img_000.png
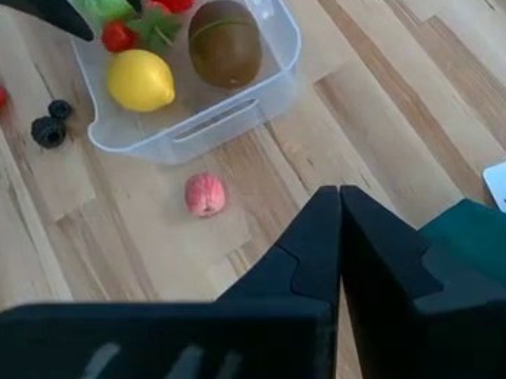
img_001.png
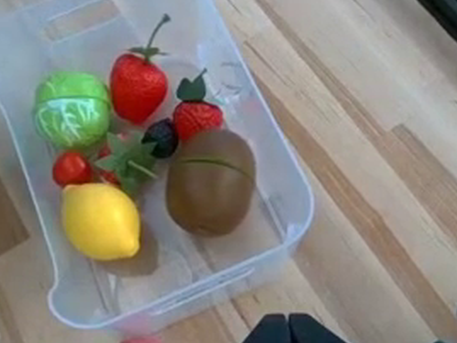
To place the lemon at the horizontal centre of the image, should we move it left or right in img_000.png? right
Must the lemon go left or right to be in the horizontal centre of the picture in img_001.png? right
